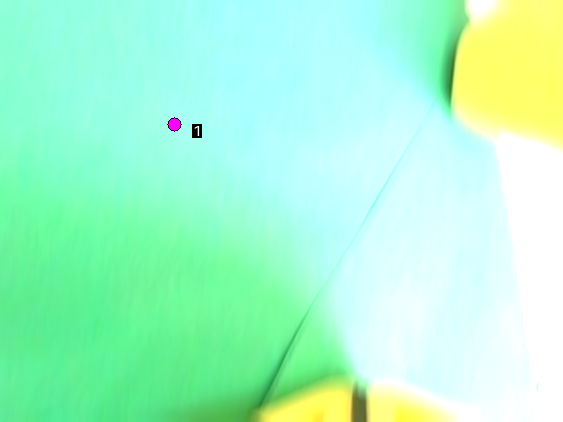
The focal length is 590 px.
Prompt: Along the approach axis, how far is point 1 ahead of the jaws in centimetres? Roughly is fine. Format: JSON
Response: {"value_cm": 1}

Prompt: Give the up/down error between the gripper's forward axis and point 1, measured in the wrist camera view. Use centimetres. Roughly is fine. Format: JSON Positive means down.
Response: {"down_cm": -5}

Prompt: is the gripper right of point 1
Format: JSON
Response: {"value": true}

